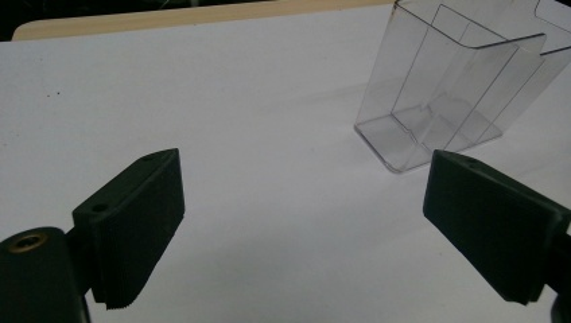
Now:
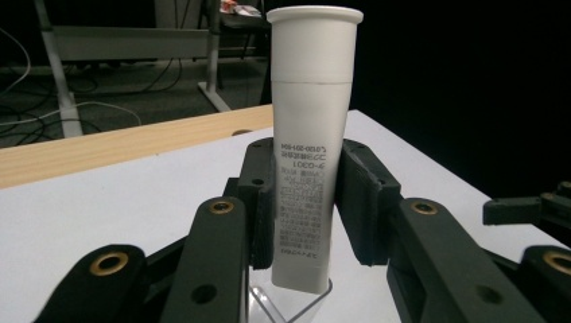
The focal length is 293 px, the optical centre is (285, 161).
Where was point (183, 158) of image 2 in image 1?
[362, 14]
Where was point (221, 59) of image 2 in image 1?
out of view
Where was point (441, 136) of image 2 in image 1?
out of view
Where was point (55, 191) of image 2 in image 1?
[272, 25]
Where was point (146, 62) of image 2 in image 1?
out of view
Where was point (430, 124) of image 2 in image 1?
out of view
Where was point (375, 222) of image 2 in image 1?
on the gripper
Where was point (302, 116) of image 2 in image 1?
out of view
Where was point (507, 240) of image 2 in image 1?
out of view
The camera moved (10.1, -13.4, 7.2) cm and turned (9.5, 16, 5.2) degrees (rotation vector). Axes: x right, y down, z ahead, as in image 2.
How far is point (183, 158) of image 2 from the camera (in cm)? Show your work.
Same point in image 1: (362, 14)
Lens distortion: small
Without the rotation = (362, 14) rotated by (-9.5, -16, -5.2) degrees = (266, 72)
Disparity in y = 72 - 158 = -86 px
Pixels from centre = 72 - 161 = -89 px
Depth = (focal length * move down - pixels from centre * move ahead) / disparity = (293 * (-13.4) - (-89) * 7.2) / (-86) = (-3926.2 - (-640.8)) / (-86) = -3285.4 / (-86) = 38.2 cm
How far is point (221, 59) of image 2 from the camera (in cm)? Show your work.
Same point in image 1: out of view, so can't triangulate
Depth by eye ~ 232.9 cm
